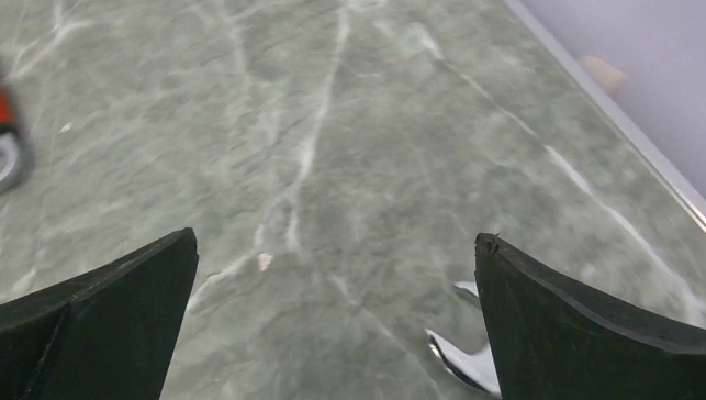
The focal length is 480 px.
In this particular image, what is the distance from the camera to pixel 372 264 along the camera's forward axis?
22.0cm

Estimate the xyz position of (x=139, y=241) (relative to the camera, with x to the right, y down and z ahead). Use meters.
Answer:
(-0.100, 0.019, 0.223)

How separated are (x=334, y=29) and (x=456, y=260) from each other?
0.160 meters

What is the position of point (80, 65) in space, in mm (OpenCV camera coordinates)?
(-158, -78, 271)

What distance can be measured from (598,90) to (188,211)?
23.4cm

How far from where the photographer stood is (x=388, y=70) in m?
0.274

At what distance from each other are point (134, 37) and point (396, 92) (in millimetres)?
162

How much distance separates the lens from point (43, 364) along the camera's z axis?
78 millimetres

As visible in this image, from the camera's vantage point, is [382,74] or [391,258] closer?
[391,258]

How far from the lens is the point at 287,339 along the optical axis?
0.204 m

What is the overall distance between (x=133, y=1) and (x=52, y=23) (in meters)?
0.050

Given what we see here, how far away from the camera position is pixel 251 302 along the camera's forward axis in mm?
211

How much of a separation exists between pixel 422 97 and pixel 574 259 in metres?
0.115

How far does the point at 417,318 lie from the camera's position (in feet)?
0.687

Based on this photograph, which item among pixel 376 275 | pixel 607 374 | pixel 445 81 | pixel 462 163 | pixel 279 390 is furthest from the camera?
pixel 445 81

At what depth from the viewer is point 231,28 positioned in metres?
0.288

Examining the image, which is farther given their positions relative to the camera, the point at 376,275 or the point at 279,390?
the point at 376,275

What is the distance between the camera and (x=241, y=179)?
23.9 cm

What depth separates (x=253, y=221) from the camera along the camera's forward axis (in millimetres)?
229

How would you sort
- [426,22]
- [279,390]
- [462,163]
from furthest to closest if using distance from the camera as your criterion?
1. [426,22]
2. [462,163]
3. [279,390]

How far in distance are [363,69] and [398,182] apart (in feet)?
0.251

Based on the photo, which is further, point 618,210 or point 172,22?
point 172,22

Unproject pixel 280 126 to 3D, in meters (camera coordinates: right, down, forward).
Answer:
(-0.039, -0.039, 0.255)
